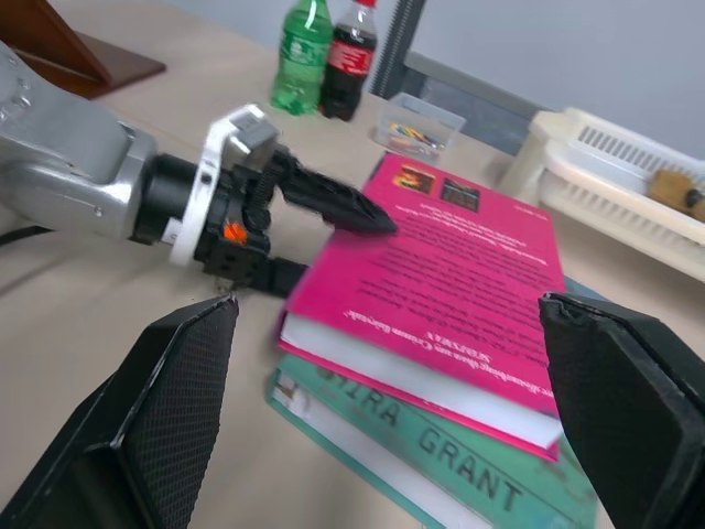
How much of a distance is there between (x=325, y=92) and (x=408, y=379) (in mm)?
426

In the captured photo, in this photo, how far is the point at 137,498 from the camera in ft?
0.193

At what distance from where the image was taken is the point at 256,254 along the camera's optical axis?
238 mm

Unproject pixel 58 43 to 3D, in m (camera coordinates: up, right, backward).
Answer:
(0.200, -0.261, -0.393)

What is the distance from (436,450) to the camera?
210 millimetres

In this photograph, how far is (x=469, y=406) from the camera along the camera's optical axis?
216mm

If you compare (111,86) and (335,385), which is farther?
(111,86)

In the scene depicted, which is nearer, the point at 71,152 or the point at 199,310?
the point at 199,310

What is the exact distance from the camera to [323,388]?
22.2 centimetres

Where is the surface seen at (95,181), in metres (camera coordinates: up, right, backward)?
(0.038, -0.115, -0.199)

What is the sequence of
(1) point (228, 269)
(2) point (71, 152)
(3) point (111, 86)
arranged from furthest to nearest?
(3) point (111, 86), (1) point (228, 269), (2) point (71, 152)

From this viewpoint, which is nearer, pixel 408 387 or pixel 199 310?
pixel 199 310

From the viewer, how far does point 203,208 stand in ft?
0.729

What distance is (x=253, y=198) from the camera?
241 mm

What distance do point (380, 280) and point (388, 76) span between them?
0.680m

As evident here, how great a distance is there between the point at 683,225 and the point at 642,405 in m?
0.374

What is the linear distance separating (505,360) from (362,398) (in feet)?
0.246

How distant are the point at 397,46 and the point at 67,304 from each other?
2.422ft

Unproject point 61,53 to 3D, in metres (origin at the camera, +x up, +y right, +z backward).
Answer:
(0.199, -0.270, -0.409)

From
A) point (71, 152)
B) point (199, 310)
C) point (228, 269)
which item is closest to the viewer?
point (199, 310)

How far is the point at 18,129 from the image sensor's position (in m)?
0.180

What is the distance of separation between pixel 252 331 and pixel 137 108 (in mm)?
303

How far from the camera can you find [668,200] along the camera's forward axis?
19.03 inches
